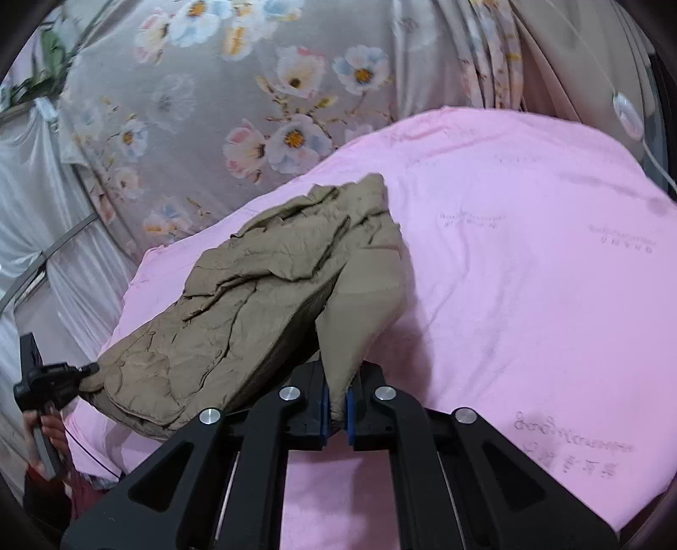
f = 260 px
Operator: In the actual world, pixel [397, 83] is how far from pixel [418, 317]? Give it in centimeters.
Robot: about 74.7 cm
Operator: Between pixel [398, 154] and pixel [458, 83], how far is it? Give it in centimeters.
Robot: about 33.9 cm
Operator: How far off is pixel [219, 423] from whoever took this picture? Give it in centimeters.
Robot: about 6.4 cm
Operator: From this vantage point, how far off is pixel [397, 83]? Give it in centimeters.
Robot: about 62.8 cm
Operator: Please report the distance between the lens and pixel [458, 83]. Give it in centimeters.
Robot: about 57.8 cm
Operator: Camera distance of pixel [398, 154]? Give it in centimeters.
Robot: about 63.8 cm
Operator: Estimate how far from the lens pixel [326, 463] is. Give it in centimeters.
Robot: about 16.3 cm
